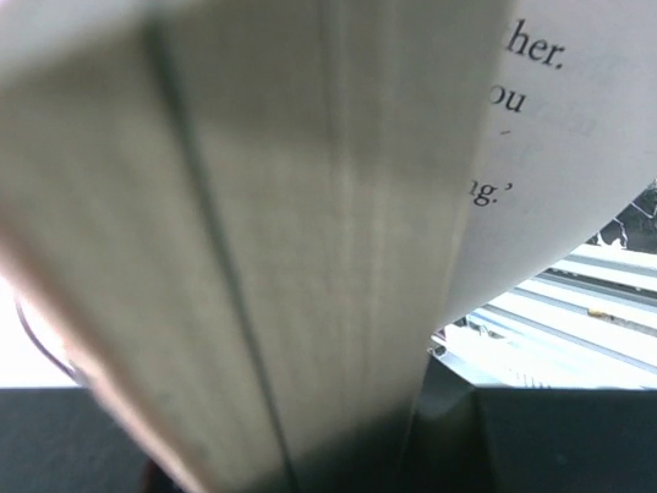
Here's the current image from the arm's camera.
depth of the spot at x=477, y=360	547 mm
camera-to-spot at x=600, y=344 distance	374 mm
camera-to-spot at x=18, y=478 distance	31 mm
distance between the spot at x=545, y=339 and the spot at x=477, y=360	127 mm
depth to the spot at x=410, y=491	50 mm
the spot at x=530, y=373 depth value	464 mm
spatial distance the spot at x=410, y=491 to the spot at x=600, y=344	388 mm
